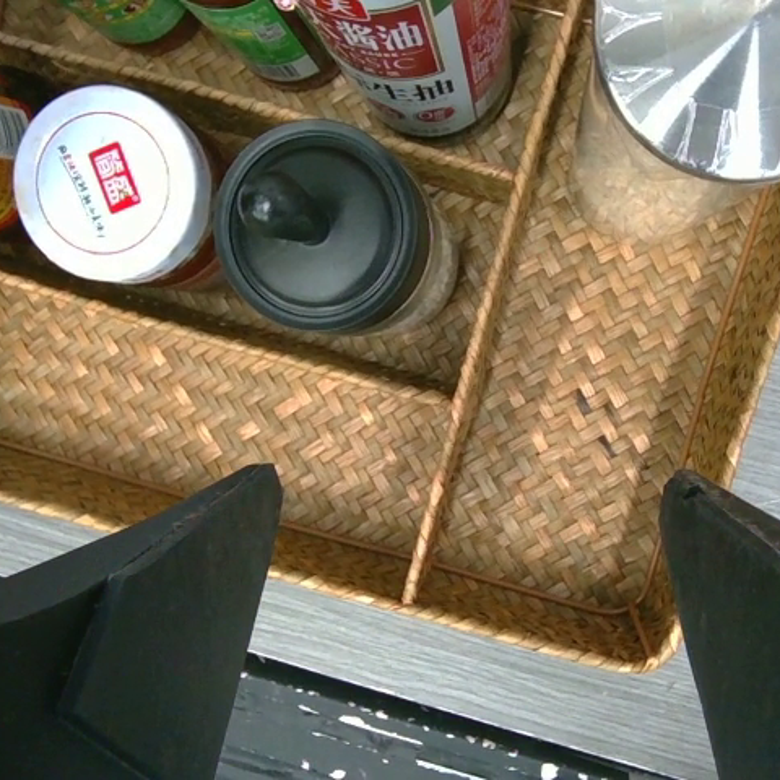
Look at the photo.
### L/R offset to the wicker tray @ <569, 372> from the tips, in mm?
Right 44 mm.

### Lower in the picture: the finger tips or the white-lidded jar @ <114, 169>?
The finger tips.

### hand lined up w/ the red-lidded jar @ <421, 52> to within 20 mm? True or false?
False.

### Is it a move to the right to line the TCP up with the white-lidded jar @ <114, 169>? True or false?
False.

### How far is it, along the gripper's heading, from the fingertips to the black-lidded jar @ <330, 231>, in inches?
3.3 in.

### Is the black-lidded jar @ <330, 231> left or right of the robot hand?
Left.

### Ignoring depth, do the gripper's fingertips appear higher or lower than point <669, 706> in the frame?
Higher.

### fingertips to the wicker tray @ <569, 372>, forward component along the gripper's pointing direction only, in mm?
127 mm.

